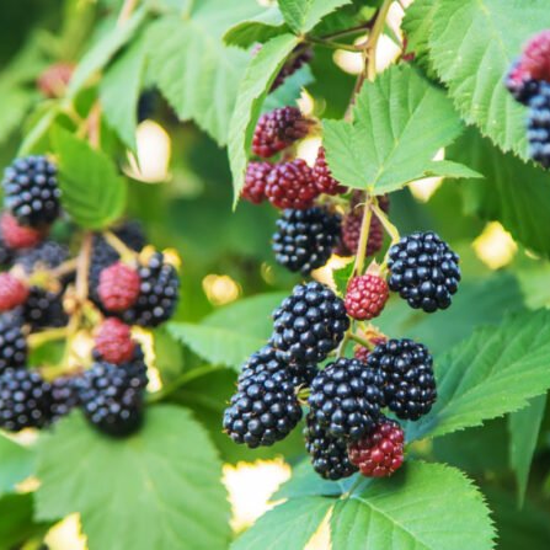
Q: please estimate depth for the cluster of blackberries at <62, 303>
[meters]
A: About 0.585 meters.
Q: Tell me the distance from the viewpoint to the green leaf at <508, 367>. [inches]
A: About 18.4 inches.
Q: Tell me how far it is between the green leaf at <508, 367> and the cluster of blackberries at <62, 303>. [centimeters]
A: About 18.3 centimeters.
